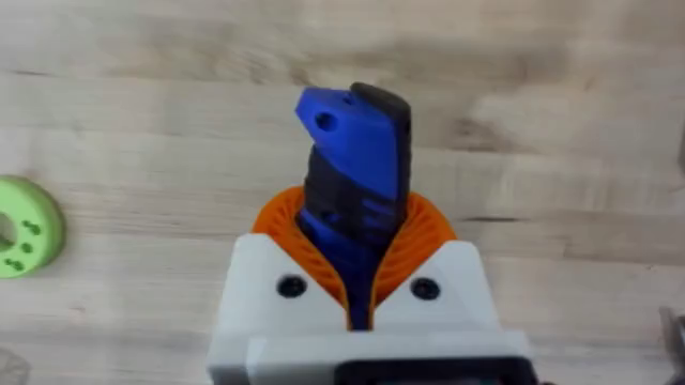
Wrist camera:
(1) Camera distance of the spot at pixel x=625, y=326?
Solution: It's 36.8 centimeters away.
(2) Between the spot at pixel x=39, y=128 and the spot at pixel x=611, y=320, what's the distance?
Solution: I'd say 54.2 centimeters.
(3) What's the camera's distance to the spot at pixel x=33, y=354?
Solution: 37.5 centimeters, roughly.
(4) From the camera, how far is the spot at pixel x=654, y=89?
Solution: Roughly 32.5 centimeters.
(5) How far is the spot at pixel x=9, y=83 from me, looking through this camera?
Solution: That's 32.6 centimeters.
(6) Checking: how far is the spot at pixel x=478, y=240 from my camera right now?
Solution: It's about 35.2 centimeters away.
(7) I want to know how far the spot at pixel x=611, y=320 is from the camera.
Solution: 36.7 centimeters, roughly.
